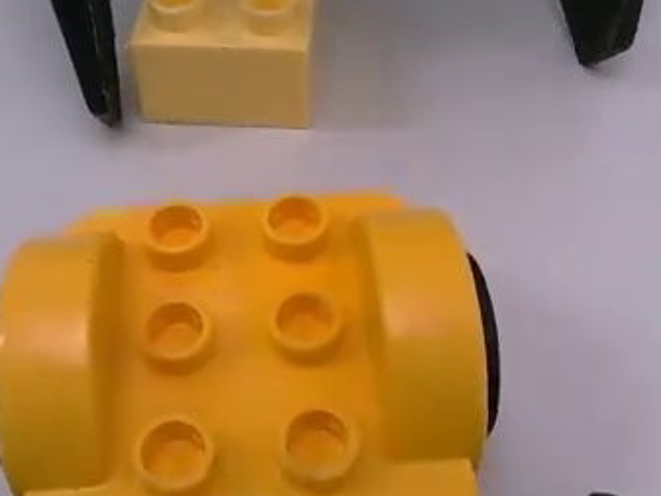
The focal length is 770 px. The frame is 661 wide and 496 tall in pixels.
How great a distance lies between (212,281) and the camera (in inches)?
4.03

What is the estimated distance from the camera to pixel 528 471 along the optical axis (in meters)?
0.11

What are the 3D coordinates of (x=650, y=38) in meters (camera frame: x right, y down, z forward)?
(0.068, -0.045, 0.168)

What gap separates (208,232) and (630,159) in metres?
0.09

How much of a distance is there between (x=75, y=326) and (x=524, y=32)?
4.81 inches

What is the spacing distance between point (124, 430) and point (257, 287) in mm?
26

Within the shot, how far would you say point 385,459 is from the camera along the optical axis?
0.288 feet

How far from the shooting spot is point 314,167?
143mm

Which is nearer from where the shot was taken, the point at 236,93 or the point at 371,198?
the point at 371,198

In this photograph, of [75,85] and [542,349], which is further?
[75,85]

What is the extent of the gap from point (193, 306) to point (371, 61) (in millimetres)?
85

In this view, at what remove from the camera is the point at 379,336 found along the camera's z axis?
0.09m

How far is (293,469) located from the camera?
0.276 feet

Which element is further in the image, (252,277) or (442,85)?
(442,85)

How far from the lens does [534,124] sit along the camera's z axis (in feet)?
0.50

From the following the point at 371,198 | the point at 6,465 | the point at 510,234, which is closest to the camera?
the point at 6,465

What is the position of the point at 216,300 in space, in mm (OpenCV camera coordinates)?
(-15, 7, 100)

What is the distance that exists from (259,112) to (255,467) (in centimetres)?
7.9

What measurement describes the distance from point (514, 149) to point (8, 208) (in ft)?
0.31

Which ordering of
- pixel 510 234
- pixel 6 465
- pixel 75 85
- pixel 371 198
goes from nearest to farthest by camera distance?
pixel 6 465
pixel 371 198
pixel 510 234
pixel 75 85

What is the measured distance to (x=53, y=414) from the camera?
0.271 ft

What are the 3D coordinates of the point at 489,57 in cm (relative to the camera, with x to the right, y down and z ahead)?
(3.3, -4.0, 16.3)

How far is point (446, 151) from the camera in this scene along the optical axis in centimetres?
14.6
